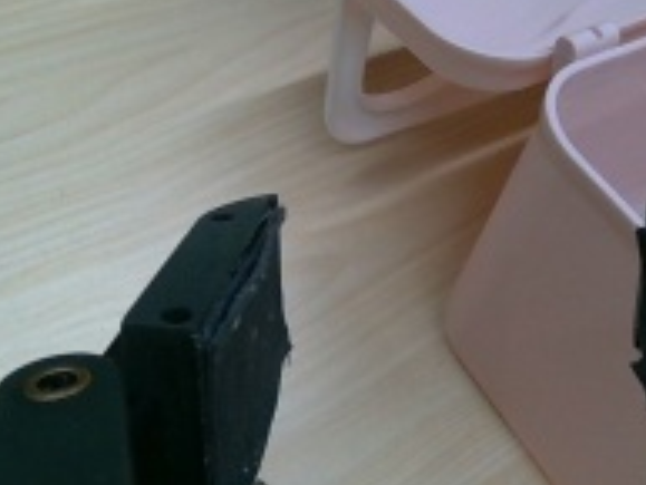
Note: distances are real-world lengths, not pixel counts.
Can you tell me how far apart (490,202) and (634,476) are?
0.488 ft

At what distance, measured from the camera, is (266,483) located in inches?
9.85

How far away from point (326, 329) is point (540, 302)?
9.3cm

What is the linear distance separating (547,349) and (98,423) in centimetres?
18.6

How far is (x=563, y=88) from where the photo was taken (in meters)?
0.196

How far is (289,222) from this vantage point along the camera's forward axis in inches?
12.17

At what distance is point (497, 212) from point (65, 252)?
16.5 cm

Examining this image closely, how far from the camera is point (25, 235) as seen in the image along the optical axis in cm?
29.0

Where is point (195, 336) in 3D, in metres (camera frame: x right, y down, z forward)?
(-0.012, 0.009, 0.072)

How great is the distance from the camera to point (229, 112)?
0.338 meters

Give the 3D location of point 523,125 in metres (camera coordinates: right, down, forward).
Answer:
(0.103, -0.060, 0.362)

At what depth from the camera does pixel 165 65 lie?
1.142 feet

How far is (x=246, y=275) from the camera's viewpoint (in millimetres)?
84

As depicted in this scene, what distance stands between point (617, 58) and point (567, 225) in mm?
54

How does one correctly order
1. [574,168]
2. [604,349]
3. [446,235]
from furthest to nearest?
[446,235]
[604,349]
[574,168]

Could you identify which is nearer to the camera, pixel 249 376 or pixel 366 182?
pixel 249 376

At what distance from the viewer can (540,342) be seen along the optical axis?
228 mm

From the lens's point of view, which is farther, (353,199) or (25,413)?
(353,199)

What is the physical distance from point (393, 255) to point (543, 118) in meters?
0.128

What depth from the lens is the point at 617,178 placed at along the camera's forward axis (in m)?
0.306

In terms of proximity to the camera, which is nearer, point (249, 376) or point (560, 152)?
point (249, 376)

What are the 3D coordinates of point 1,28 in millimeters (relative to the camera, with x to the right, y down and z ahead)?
(-147, -99, 347)

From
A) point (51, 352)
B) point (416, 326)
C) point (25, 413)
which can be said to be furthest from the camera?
point (416, 326)
